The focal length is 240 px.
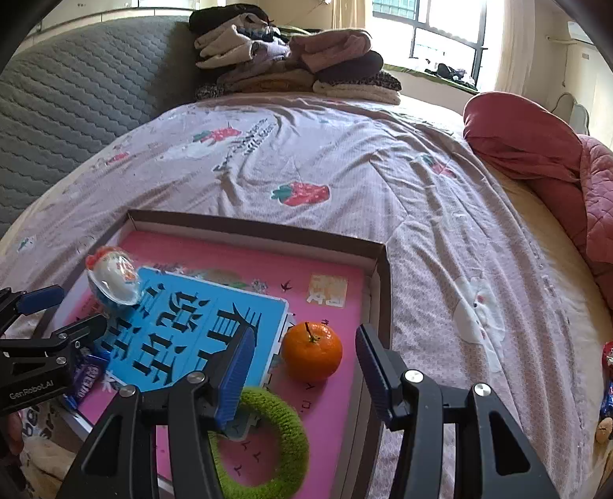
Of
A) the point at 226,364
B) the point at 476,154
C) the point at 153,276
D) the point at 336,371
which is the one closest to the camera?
the point at 226,364

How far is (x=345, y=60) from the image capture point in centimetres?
76.6

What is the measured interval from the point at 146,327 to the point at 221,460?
0.396 ft

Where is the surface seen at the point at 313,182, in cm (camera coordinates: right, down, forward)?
(0.9, -9.1, 32.2)

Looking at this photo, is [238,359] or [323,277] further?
[323,277]

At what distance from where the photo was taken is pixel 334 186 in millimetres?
314

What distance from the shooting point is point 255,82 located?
0.92 meters

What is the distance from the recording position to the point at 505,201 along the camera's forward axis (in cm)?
30.5

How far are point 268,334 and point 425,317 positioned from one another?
12.7 centimetres

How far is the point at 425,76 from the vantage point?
1.80 meters

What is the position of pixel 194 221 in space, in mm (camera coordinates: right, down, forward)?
(-115, -31, 231)

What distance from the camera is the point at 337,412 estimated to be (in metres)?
0.12

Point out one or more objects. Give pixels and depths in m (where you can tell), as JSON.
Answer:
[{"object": "pink strawberry-print sheet", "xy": [349, 169], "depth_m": 0.348}, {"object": "red quilt", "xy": [546, 149]}, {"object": "blue snack packet", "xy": [86, 376]}, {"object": "green knitted ring", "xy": [293, 438]}, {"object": "foil-wrapped egg", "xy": [114, 279], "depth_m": 0.150}, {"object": "shallow cardboard box", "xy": [250, 224], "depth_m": 0.221}]

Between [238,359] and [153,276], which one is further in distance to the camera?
[153,276]

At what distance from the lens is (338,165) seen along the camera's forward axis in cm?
35.6

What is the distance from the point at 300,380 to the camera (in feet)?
0.46

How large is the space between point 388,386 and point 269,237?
173 millimetres

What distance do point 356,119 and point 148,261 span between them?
0.54 metres
